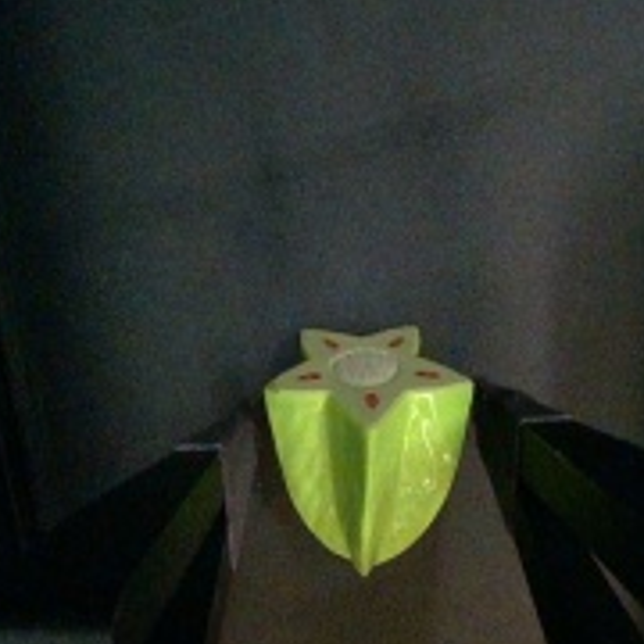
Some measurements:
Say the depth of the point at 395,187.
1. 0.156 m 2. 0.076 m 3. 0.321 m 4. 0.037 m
1.
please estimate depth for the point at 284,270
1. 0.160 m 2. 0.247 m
1.
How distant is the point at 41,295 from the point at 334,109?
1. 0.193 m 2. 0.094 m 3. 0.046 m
2.
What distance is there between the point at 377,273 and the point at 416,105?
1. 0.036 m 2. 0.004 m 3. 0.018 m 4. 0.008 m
1.
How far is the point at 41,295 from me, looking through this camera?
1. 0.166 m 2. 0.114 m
1.
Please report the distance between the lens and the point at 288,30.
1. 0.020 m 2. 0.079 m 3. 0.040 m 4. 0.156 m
4.
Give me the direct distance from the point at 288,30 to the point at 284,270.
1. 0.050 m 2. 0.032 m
1.
